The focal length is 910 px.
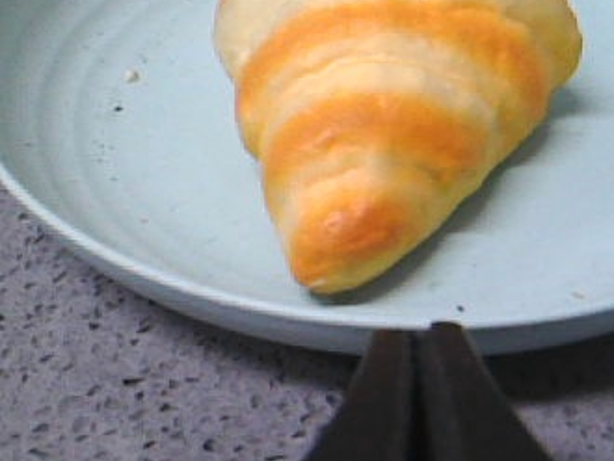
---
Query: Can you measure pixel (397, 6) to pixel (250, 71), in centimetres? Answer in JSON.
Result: {"estimate_cm": 3.5}
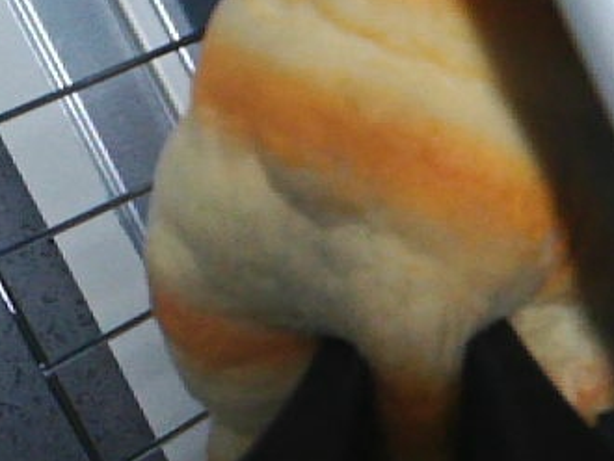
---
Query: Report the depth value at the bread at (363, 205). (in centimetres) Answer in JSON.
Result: {"estimate_cm": 10.6}
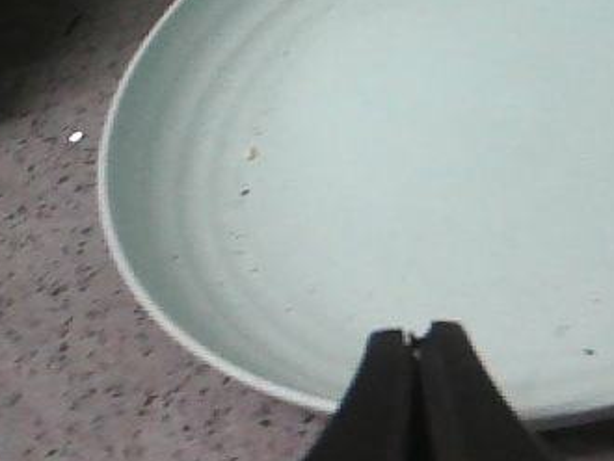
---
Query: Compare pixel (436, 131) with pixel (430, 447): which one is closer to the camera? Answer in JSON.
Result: {"estimate": "pixel (430, 447)"}
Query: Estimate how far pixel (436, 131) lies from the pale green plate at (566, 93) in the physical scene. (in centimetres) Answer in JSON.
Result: {"estimate_cm": 3.6}
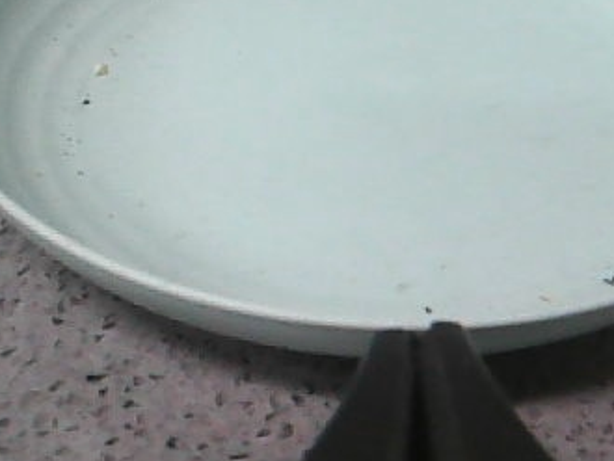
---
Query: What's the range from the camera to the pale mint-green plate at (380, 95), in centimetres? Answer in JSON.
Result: {"estimate_cm": 22.9}
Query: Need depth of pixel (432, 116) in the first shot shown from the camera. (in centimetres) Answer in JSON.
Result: {"estimate_cm": 17.6}
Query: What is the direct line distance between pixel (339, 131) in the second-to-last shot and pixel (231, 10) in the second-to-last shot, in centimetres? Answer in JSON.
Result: {"estimate_cm": 5.7}
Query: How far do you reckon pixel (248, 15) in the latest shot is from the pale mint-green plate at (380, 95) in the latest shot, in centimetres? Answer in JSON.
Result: {"estimate_cm": 5.2}
